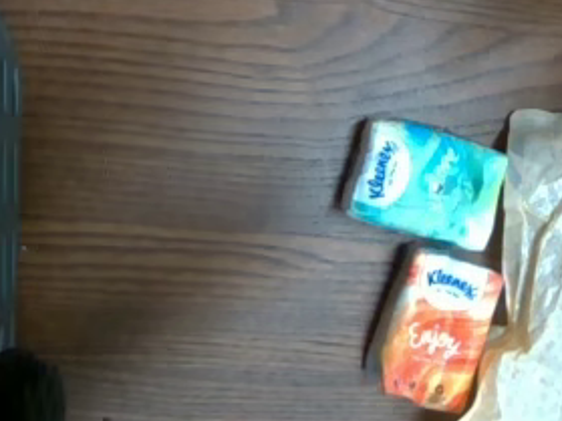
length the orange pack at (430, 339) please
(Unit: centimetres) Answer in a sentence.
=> The longest measurement of the orange pack at (430, 339) is around 7.4 cm.
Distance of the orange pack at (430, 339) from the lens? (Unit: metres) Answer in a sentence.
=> The z-distance from the camera to the orange pack at (430, 339) is 0.331 m.
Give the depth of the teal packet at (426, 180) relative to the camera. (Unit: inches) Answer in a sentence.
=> From the lens, the teal packet at (426, 180) is about 12.9 in away.
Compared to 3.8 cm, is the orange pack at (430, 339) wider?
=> Yes
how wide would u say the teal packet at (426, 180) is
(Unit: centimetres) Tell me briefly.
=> Width-wise, the teal packet at (426, 180) comes in at 5.3 cm.
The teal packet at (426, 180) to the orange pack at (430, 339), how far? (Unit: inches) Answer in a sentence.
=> The straight-line distance between the teal packet at (426, 180) and the orange pack at (430, 339) is 3.2 in.
